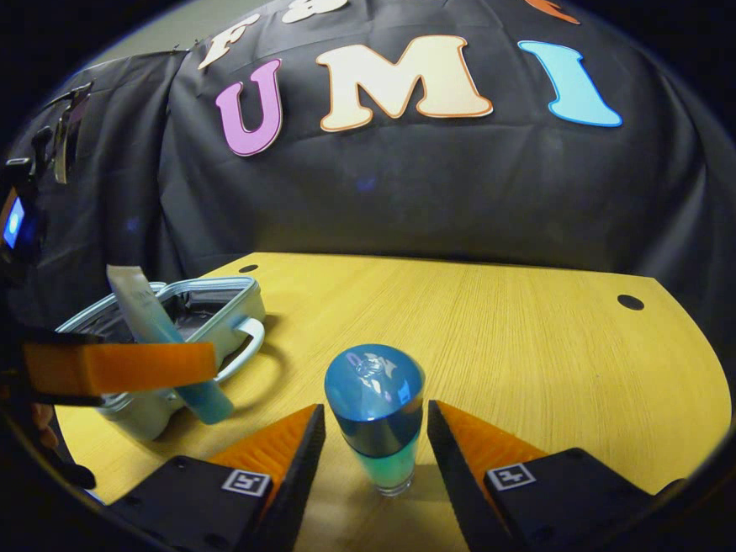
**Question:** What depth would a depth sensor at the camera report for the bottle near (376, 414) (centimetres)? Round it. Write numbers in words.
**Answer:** eight centimetres

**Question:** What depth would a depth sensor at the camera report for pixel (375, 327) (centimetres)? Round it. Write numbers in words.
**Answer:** thirty-seven centimetres

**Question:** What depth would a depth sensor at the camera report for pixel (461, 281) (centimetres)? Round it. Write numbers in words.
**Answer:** forty-nine centimetres

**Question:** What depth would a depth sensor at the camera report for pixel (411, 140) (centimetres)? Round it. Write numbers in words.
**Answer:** fifty centimetres

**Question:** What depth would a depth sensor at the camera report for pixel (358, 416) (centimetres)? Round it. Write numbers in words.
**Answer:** eight centimetres

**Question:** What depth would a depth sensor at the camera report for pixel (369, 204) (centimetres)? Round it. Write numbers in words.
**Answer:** sixty-one centimetres

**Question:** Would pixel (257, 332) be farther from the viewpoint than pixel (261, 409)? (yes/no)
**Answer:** yes

